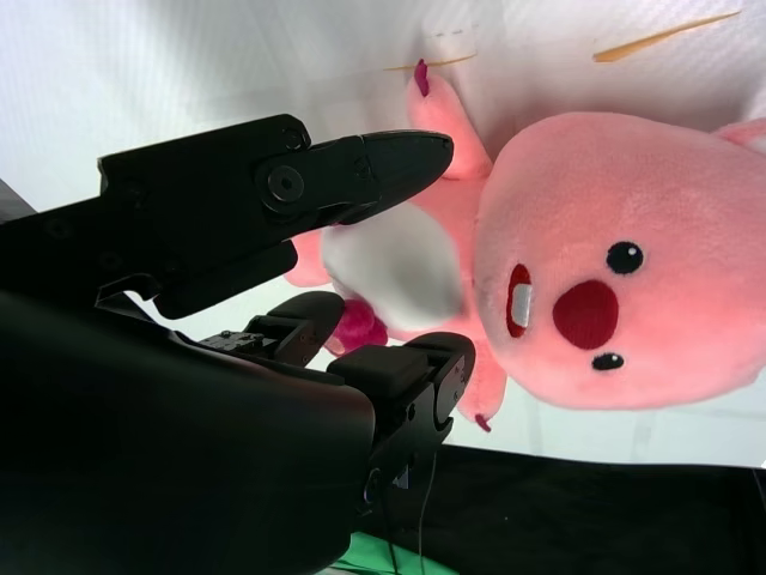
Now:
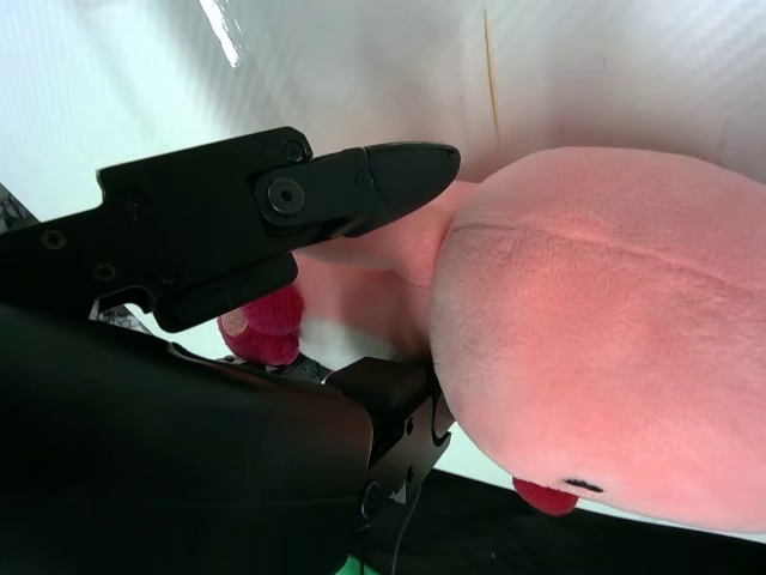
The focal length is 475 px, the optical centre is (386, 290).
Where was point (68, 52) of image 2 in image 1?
hidden
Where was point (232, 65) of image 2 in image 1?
hidden
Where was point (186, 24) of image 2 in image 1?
hidden
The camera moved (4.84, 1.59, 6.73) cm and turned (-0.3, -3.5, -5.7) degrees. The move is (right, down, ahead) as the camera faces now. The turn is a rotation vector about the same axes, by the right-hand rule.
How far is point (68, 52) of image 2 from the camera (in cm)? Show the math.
Match in image 1: hidden, so can't triangulate
Depth ≈ 20.0 cm
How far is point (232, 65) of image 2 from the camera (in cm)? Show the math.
Match in image 1: hidden, so can't triangulate
Depth ≈ 17.4 cm
